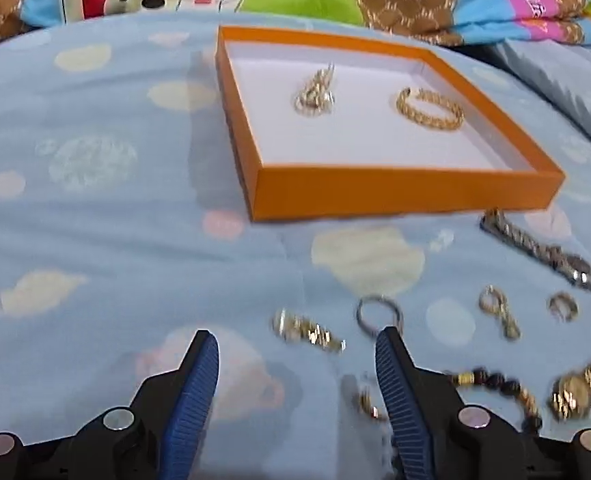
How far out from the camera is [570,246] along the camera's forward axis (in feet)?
0.765

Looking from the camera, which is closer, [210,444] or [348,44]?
[210,444]

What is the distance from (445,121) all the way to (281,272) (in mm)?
205

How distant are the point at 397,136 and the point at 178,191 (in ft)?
0.526

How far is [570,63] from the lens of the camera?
1.555ft

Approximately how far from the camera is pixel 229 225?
0.198m

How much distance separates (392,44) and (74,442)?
39.2cm

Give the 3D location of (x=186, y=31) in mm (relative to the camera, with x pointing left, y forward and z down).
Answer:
(104, 357, -199)

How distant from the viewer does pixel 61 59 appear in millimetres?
288

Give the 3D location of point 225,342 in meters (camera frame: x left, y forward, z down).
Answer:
(0.026, 0.155, 0.039)

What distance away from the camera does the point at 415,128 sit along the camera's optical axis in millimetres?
301

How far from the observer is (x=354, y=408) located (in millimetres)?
144

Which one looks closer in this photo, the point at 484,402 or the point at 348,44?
the point at 484,402

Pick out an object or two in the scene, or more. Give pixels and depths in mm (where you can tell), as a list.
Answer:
- orange tray [404,190]: 207 mm
- gold bangle [430,110]
- pearl bracelet [315,96]
- gold watch [582,386]: 154 mm

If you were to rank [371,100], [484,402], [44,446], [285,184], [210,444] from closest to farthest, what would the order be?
1. [44,446]
2. [210,444]
3. [484,402]
4. [285,184]
5. [371,100]

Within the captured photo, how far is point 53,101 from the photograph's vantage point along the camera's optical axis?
24.5 centimetres

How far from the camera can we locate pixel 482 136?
0.311 m

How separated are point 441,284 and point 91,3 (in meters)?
0.432
